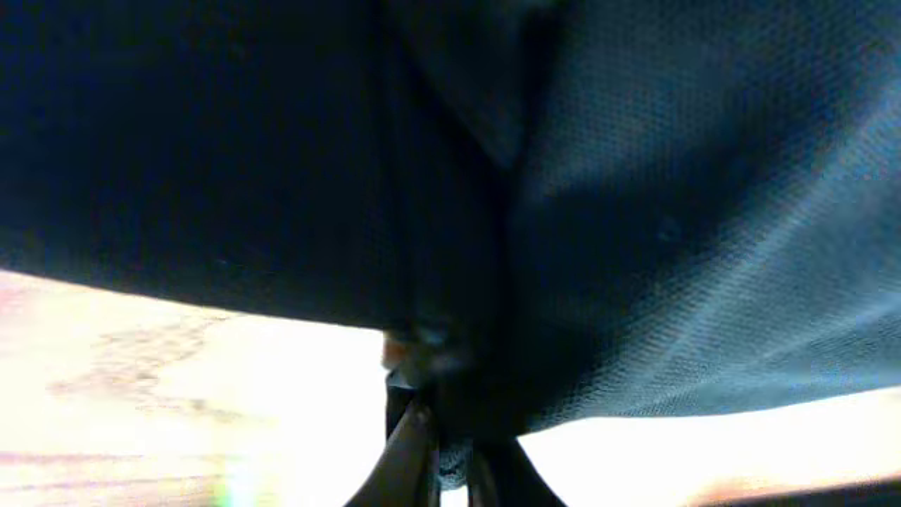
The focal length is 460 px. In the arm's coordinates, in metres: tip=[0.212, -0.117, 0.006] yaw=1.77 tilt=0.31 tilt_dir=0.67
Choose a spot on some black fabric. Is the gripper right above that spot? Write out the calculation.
Black fabric: at (662, 211)
Going straight down, the gripper lands at: (449, 415)
Error right in the image ≈ 0.038 m
Error up in the image ≈ 0.042 m
Image right, in the arm's axes = (cos(yaw), sin(yaw)) = (cos(1.77), sin(1.77)) = (-0.198, 0.980)
Image up, in the arm's axes = (-sin(yaw), cos(yaw)) = (-0.980, -0.198)
Move = error right × image right + error up × image up = 0.038 × (-0.198, 0.980) + 0.042 × (-0.980, -0.198) = (-0.049, 0.029) m
New position = tip + move = (0.212, -0.117) + (-0.049, 0.029) = (0.163, -0.088) m
Length of the move = √((-0.049)² + 0.029²) = 0.057 m
Lined up (within 0.02 m)? 0.057 ≥ 0.02, so no
